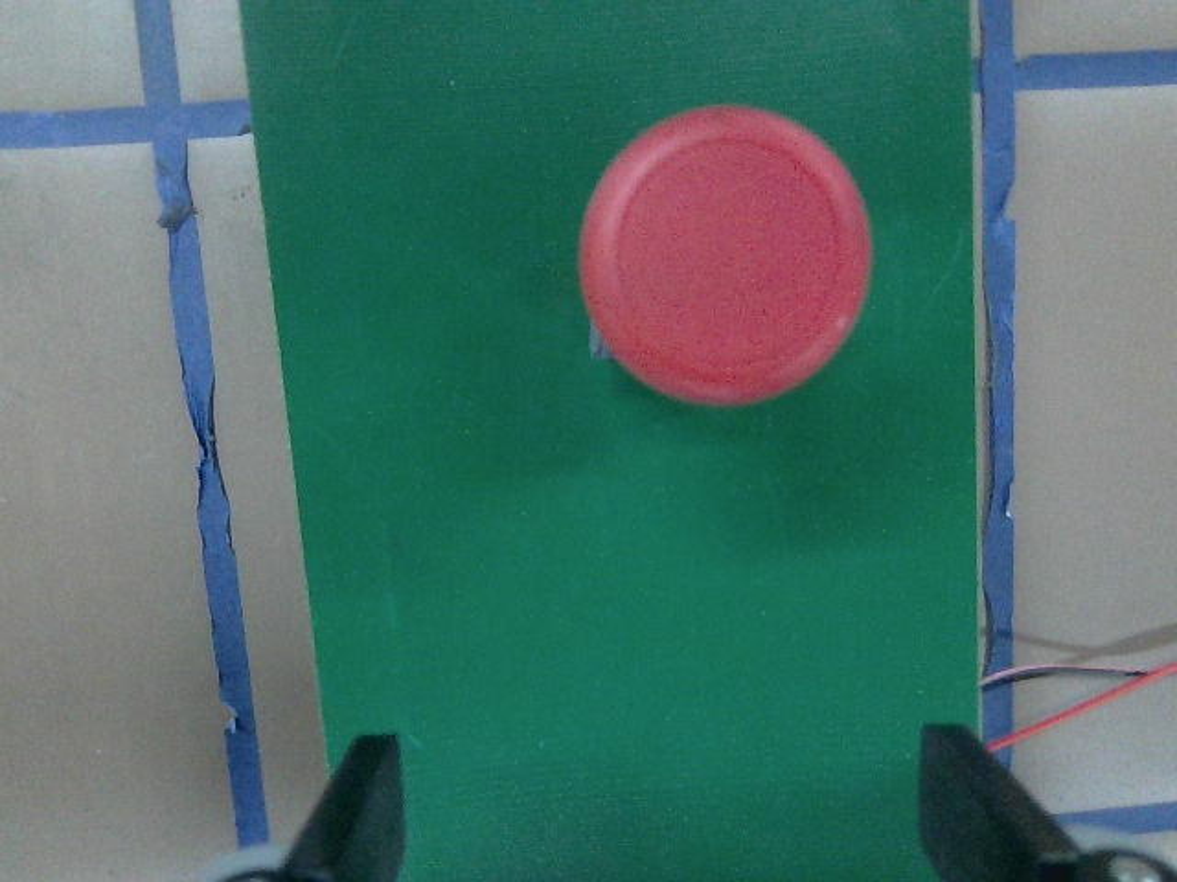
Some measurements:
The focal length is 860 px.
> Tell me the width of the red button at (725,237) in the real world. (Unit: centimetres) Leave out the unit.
5.6
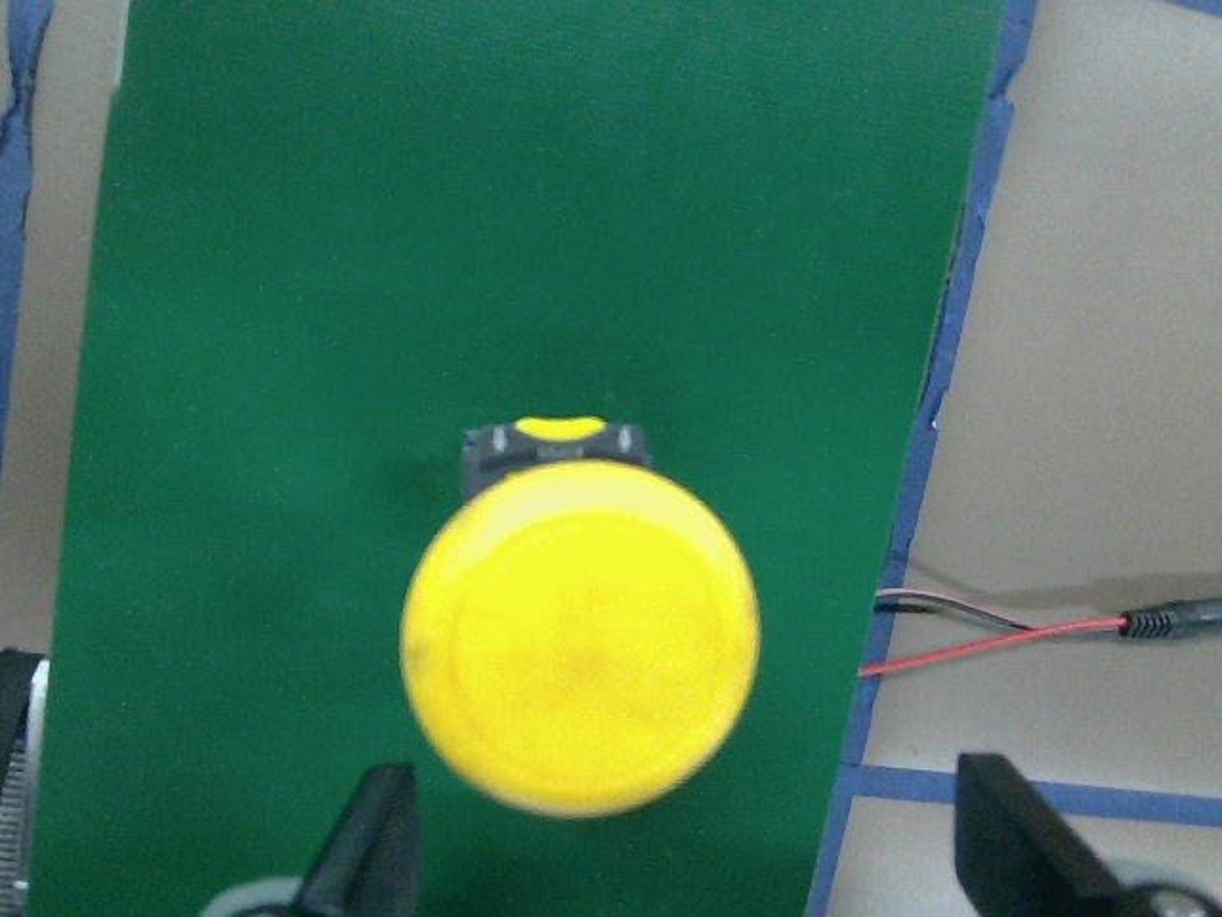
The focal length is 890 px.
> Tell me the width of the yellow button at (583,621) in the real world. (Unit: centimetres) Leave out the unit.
5.1
